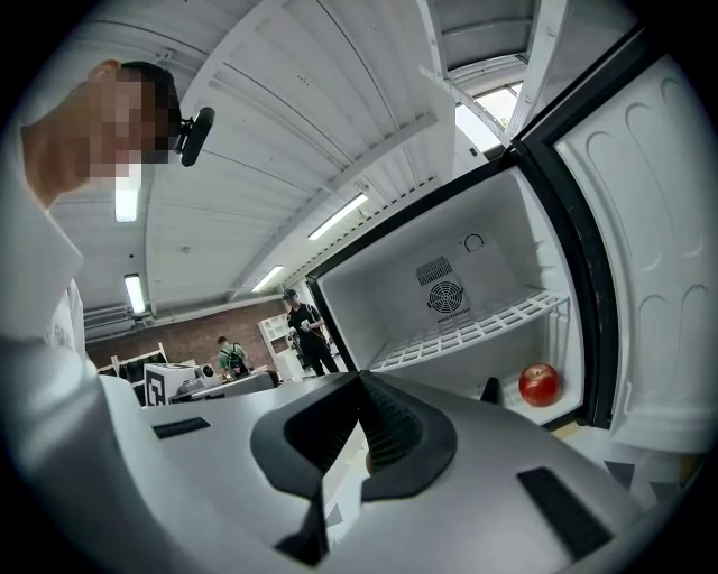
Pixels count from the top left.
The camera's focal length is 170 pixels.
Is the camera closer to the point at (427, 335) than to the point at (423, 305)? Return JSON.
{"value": true}
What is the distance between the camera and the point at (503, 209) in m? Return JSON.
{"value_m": 0.23}
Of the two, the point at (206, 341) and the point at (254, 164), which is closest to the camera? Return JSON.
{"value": "point at (254, 164)"}
